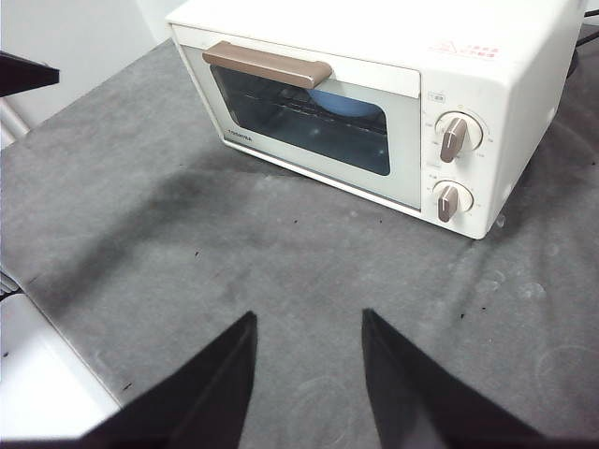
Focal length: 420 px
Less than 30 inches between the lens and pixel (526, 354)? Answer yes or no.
Yes
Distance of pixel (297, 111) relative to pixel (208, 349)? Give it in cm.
They're about 40.7 centimeters apart.
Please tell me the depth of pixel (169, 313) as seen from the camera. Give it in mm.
Maybe 457 millimeters.
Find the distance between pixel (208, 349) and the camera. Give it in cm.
Looks like 9.8 centimeters.
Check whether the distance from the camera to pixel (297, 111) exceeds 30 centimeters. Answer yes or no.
Yes
